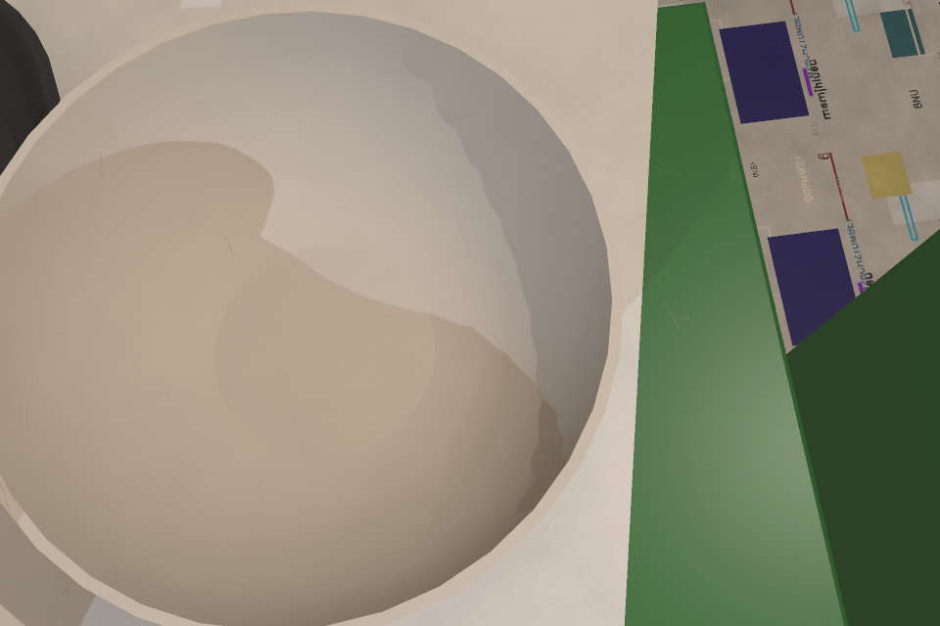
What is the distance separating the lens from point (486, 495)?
27.1cm

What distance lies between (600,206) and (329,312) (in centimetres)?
10.1

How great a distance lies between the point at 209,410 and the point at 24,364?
0.185 feet

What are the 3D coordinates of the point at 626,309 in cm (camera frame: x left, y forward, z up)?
(-5.1, 31.7, 0.1)

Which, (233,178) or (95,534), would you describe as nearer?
(95,534)

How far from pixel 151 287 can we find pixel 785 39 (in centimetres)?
117.2

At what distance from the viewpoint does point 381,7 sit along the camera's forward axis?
350mm

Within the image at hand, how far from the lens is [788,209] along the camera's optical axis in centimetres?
122.7

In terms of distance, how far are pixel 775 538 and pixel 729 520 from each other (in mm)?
14

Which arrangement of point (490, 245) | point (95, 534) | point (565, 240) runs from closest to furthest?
point (95, 534)
point (565, 240)
point (490, 245)

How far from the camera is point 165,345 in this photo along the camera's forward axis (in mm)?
307

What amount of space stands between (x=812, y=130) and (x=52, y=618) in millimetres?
1166

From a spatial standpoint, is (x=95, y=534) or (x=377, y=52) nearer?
(x=95, y=534)

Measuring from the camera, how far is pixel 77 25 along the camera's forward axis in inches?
13.78

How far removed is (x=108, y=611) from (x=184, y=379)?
0.238ft

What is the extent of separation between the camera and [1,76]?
1.089ft

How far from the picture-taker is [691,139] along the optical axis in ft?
1.097

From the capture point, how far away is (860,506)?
0.880m

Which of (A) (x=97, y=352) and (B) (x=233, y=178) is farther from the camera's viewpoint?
(B) (x=233, y=178)

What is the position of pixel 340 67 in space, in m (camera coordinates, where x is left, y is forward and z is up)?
(0.039, 0.294, 0.074)

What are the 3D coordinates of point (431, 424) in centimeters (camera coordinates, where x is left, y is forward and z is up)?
(1.2, 30.2, -3.4)

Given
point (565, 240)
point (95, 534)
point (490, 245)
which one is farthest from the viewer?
point (490, 245)

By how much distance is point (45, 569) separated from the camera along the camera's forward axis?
29.6 cm
